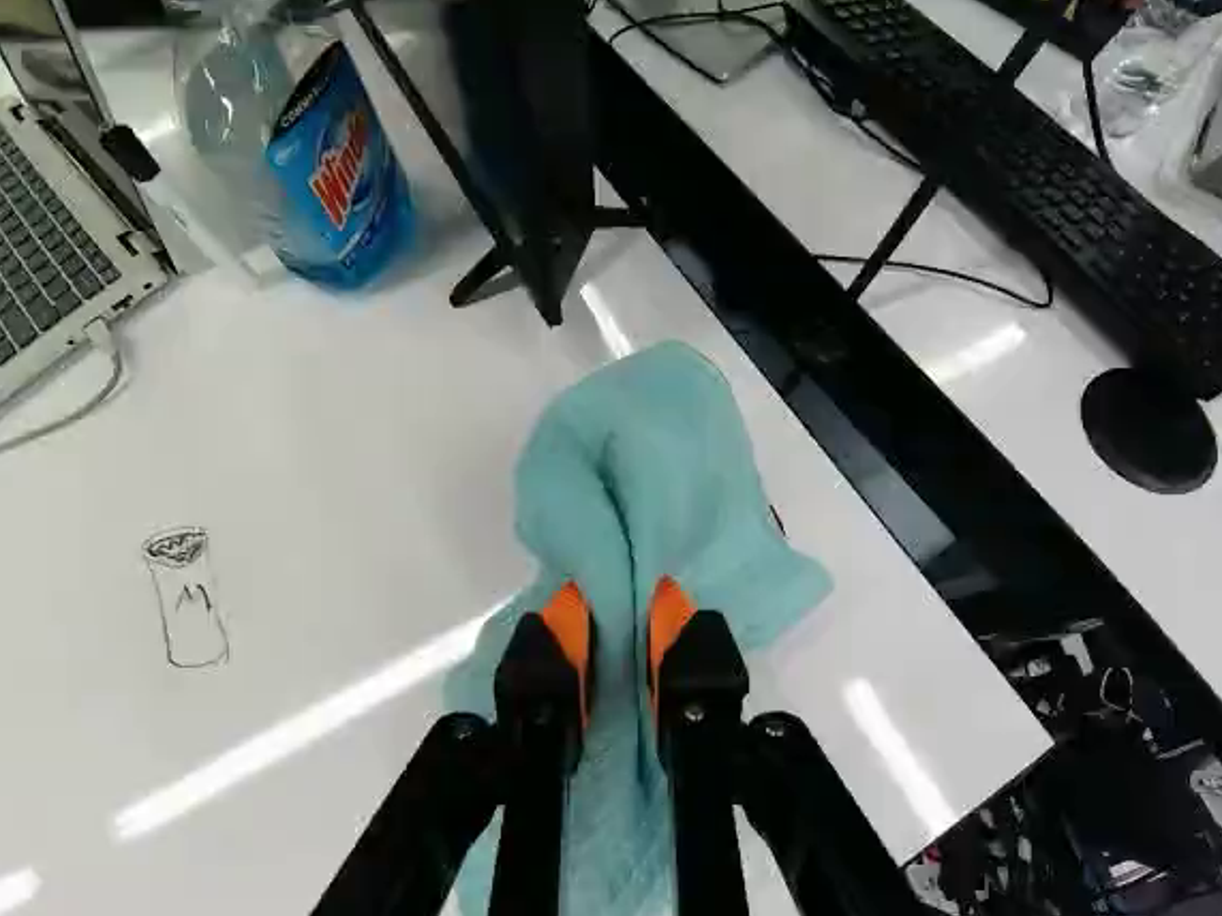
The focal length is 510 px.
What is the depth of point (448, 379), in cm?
34.6
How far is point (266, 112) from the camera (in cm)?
26.3
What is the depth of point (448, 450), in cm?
32.9
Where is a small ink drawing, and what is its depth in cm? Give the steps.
Position in the image: (187, 598)
Endpoints: (158, 604), (213, 594)
Size in the image = √((213 − 158)² + (604 − 594)²) = 56 px
Physical size ≈ 3.3 cm
Depth = focal length × physical size ÷ size in the image = 510 × 3.3 ÷ 56 = 30.1 cm
